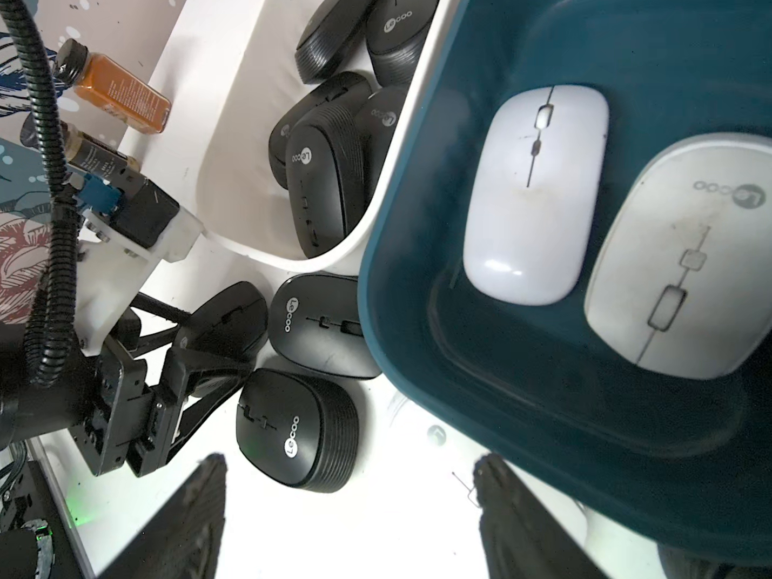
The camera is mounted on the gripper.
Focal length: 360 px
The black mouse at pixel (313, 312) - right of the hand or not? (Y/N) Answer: N
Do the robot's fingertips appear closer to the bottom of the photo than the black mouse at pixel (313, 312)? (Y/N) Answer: Y
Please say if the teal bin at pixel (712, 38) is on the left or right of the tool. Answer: right
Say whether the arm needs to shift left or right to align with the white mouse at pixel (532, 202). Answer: right
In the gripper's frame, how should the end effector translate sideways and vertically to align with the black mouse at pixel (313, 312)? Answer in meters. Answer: left 0.025 m and down 0.038 m
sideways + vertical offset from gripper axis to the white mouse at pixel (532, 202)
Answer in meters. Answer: right 0.087 m and up 0.034 m
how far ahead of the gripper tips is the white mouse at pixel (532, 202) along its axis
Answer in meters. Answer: 0.109 m
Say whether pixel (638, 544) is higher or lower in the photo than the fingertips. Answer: lower
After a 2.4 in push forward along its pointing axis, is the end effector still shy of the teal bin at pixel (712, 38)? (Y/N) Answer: Y
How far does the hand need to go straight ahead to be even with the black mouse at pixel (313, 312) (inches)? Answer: 5.0 in
